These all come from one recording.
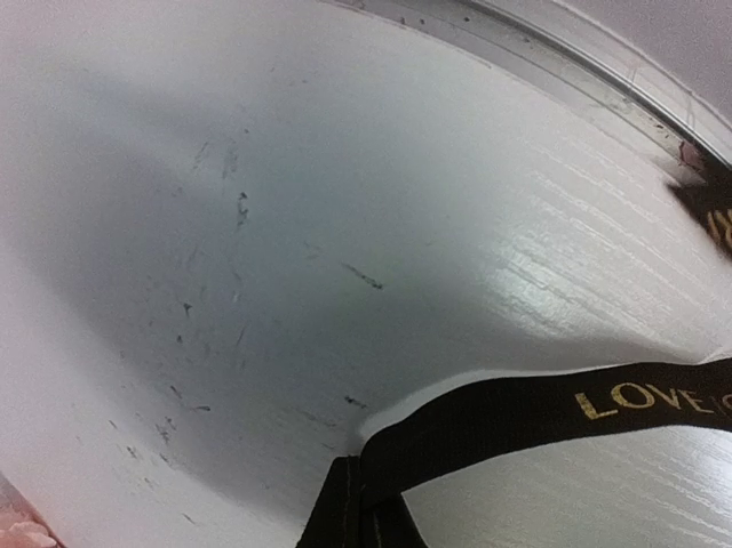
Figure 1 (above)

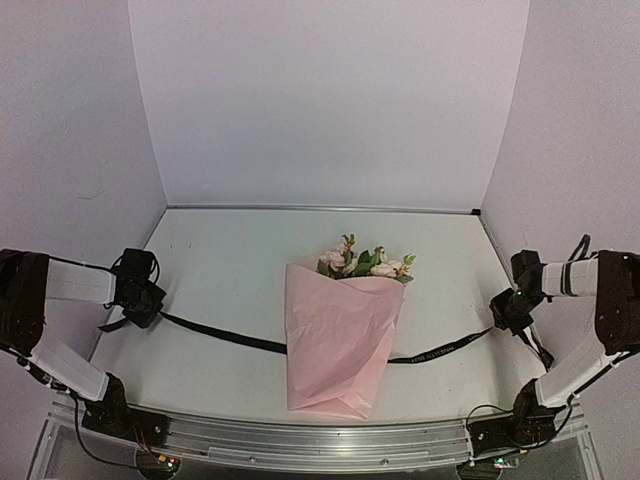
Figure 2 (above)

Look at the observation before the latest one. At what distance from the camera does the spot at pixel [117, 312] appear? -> 10.6 centimeters
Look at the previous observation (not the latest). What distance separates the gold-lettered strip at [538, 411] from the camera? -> 8.2 centimeters
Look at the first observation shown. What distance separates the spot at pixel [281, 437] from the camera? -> 10.2 centimeters
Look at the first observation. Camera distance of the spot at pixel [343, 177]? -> 8.2 centimeters
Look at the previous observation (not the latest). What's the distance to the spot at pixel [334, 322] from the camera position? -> 9.0 centimeters
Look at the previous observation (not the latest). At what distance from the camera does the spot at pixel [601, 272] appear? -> 7.4 centimeters
